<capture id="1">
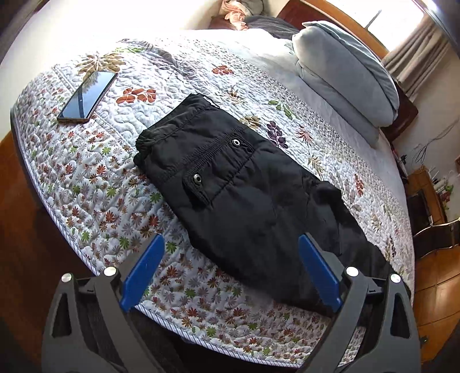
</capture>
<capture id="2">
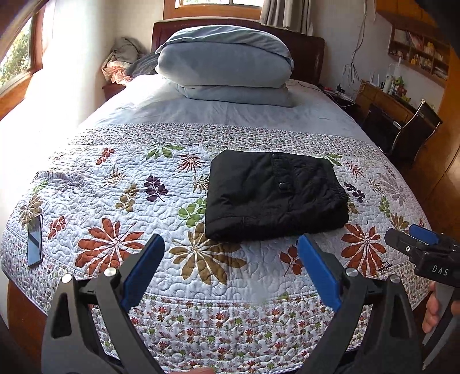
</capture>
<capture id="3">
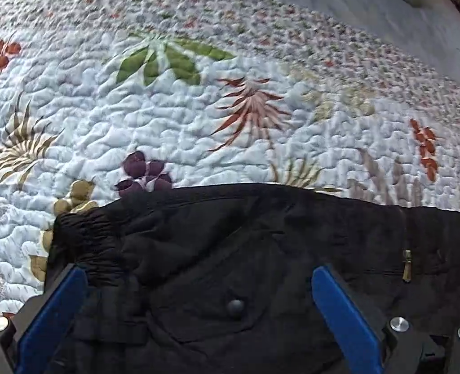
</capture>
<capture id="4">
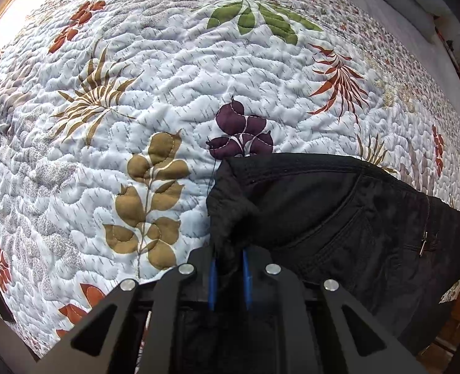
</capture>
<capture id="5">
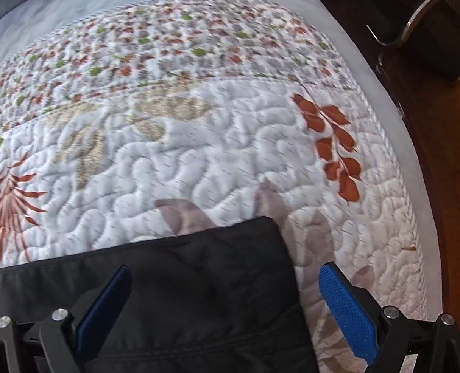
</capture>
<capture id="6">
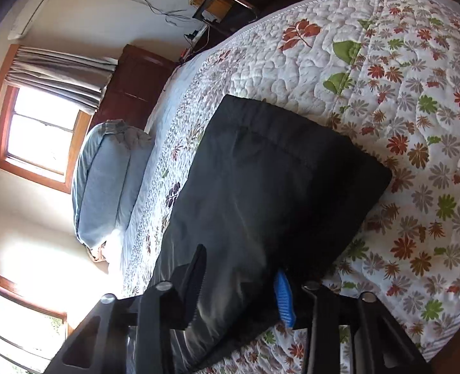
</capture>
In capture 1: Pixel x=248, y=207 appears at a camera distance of 21 cm.
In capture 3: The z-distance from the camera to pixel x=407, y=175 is 31 cm.
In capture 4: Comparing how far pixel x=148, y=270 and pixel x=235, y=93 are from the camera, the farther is pixel x=235, y=93.
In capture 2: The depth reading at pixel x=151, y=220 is 39 cm.
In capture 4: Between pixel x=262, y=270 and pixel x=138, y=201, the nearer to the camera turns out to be pixel x=262, y=270.
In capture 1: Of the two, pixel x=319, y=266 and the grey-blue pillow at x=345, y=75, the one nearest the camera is pixel x=319, y=266.
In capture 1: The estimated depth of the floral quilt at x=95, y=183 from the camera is 18 cm.
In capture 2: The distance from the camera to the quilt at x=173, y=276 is 30 cm.
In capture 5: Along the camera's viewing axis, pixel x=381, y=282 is 14 cm out.
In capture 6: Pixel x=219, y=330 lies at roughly 13 cm from the camera.
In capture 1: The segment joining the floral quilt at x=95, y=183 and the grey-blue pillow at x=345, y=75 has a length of 102 cm.
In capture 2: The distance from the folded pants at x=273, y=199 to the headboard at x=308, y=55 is 186 cm.
